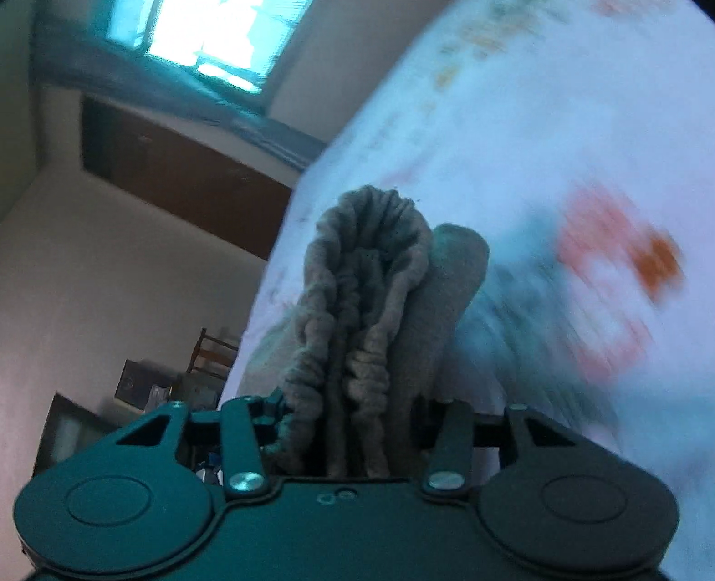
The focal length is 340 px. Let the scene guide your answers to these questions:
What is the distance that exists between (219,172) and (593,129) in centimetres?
229.0

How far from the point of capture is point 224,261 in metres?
2.618

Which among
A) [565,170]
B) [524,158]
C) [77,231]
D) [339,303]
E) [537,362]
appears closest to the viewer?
[339,303]

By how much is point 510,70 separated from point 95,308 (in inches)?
102.95

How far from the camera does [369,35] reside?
49.06 inches

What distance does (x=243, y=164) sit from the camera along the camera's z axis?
199.3cm

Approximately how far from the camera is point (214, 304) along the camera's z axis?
243.8 centimetres

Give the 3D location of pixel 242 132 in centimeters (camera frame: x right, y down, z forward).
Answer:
(-62.7, -87.5, 165.7)

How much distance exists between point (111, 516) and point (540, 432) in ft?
0.328

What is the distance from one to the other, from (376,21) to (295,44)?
0.413 meters

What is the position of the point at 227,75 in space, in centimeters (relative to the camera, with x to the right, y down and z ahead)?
(-75.4, -128.7, 161.8)

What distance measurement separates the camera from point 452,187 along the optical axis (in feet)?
1.030

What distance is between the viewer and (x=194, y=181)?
2.142m

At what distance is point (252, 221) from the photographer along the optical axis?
7.907ft

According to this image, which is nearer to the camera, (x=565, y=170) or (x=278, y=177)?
(x=565, y=170)

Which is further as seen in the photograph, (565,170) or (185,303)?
(185,303)

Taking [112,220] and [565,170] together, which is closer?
[565,170]

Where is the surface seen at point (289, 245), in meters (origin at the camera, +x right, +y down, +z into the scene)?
(-0.215, -0.143, 1.060)

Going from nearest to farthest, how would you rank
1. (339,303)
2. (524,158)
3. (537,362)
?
(339,303) → (537,362) → (524,158)

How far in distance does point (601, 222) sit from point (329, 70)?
1676mm

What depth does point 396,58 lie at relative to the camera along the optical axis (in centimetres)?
131.8

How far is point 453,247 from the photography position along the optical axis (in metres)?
0.130

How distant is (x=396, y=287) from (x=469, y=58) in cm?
49.4
